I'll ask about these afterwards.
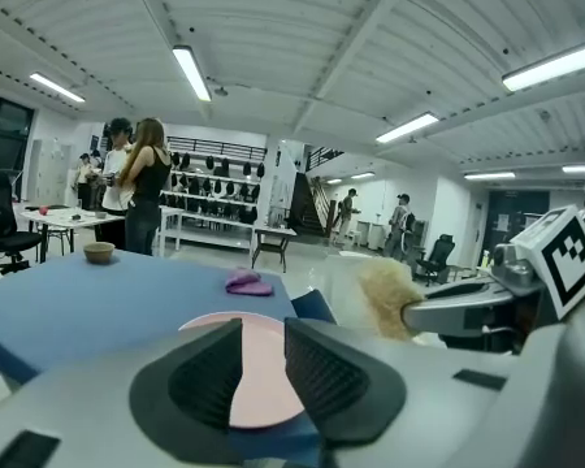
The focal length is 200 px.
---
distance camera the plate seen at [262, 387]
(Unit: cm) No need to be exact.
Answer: 26 cm
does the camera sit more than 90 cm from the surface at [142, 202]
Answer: Yep
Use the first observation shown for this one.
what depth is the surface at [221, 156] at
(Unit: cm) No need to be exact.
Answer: 325 cm
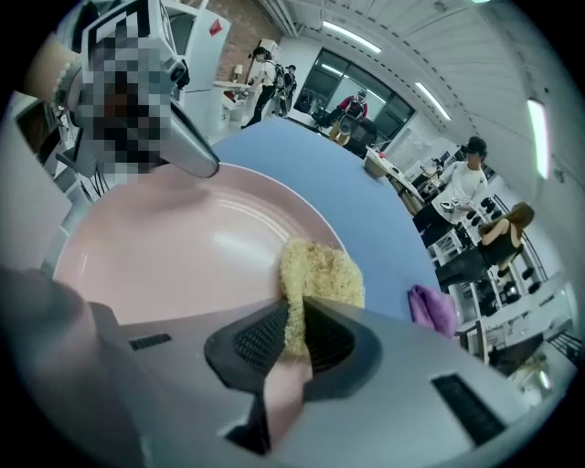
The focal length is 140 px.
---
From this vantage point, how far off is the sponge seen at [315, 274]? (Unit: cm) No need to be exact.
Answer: 12 cm
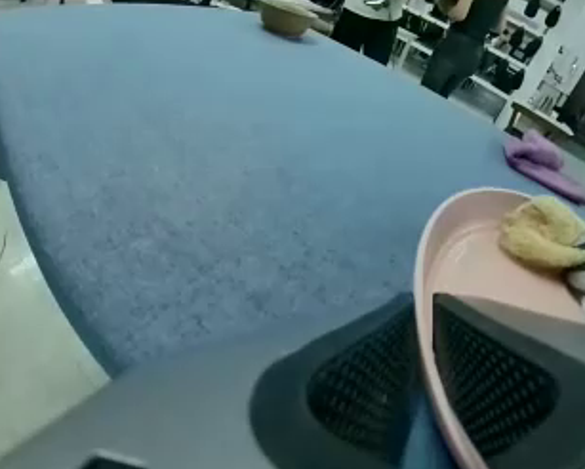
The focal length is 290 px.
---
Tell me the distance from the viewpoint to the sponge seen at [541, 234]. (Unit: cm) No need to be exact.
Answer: 16 cm
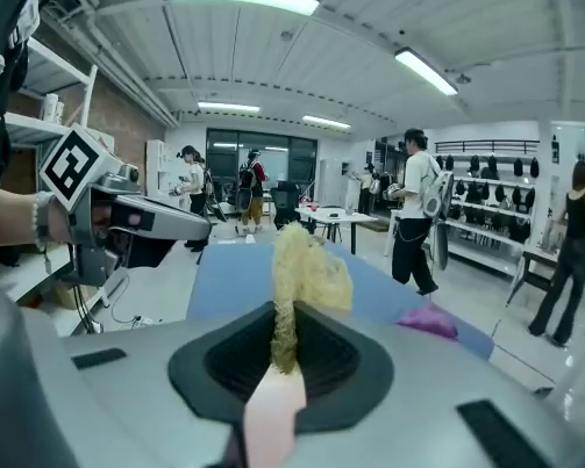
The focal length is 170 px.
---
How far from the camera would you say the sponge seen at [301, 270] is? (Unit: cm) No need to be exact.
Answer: 12 cm
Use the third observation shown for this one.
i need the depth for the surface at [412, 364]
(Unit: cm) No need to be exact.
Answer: 10 cm
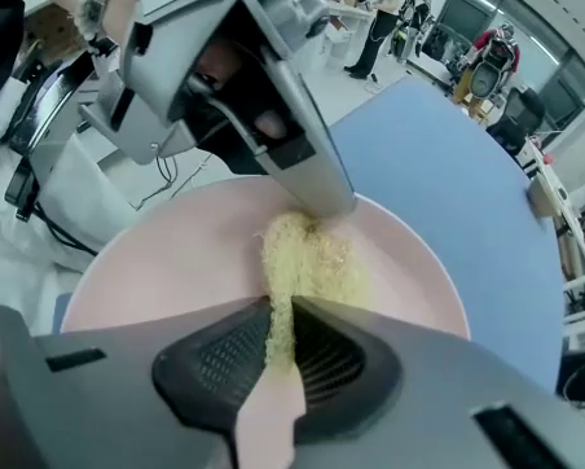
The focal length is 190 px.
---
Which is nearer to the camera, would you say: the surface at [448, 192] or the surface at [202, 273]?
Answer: The surface at [202, 273]
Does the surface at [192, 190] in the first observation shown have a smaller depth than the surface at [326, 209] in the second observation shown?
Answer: Nope
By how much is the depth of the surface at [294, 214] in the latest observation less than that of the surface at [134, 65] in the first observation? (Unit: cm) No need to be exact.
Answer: 149 cm
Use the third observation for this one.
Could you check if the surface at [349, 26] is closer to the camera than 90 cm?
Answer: Nope
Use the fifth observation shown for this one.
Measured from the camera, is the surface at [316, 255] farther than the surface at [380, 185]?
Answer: Nope
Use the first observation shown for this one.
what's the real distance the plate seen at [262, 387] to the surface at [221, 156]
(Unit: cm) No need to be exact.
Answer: 363 cm
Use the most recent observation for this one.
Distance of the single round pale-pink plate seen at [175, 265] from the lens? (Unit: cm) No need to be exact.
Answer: 12 cm
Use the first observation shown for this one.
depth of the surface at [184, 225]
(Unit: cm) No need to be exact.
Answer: 360 cm
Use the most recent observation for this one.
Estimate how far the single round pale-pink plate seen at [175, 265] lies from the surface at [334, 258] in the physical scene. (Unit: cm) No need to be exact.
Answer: 11 cm
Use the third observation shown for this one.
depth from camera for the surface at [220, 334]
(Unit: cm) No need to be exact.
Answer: 12 cm
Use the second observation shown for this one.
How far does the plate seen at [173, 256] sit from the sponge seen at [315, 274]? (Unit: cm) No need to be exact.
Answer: 13 cm
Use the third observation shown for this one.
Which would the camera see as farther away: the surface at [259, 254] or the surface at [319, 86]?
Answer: The surface at [319, 86]
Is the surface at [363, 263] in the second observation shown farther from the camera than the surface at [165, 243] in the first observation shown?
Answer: Nope
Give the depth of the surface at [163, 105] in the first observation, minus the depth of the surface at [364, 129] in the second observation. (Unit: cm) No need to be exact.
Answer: 114 cm
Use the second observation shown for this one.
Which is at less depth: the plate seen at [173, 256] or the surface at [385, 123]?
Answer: The plate seen at [173, 256]
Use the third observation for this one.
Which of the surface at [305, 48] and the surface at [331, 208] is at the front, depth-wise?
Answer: The surface at [331, 208]
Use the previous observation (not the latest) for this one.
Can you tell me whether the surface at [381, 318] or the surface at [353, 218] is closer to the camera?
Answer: The surface at [381, 318]
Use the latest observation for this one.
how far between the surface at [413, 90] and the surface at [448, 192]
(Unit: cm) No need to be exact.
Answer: 29 cm
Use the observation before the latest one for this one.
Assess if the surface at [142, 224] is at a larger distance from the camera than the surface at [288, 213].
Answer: Nope
